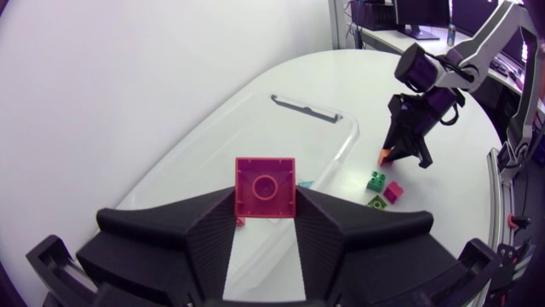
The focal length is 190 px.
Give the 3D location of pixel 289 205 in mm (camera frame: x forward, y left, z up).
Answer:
(95, -13, -34)

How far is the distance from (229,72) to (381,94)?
52.7 cm

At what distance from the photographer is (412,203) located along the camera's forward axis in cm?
27.8

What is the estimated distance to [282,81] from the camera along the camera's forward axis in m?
0.693

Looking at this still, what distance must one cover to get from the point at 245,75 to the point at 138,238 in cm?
75.0

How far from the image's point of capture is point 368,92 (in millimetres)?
542

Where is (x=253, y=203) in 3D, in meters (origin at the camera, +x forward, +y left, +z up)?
(0.095, 0.006, -0.033)

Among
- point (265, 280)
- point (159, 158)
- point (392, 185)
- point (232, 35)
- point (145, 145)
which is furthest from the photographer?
point (232, 35)

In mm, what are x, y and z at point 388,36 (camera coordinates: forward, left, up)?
(918, -794, 656)

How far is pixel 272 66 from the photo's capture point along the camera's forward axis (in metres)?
0.845

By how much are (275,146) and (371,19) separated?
1184mm

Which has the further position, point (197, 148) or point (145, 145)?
point (145, 145)

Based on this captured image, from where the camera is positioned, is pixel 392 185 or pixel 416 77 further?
pixel 392 185

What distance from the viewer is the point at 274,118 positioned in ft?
1.108

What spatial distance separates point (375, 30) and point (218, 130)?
1.289 m

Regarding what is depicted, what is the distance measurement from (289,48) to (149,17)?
70.0 centimetres

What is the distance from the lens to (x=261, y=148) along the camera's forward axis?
1.178 ft

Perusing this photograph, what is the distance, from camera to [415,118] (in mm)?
244

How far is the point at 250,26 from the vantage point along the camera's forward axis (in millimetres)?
664

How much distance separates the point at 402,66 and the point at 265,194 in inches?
11.77

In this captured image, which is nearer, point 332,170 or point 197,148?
point 332,170

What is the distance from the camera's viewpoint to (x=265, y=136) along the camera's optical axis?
0.360 meters

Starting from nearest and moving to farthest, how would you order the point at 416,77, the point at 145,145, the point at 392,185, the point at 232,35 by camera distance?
the point at 416,77 → the point at 392,185 → the point at 145,145 → the point at 232,35
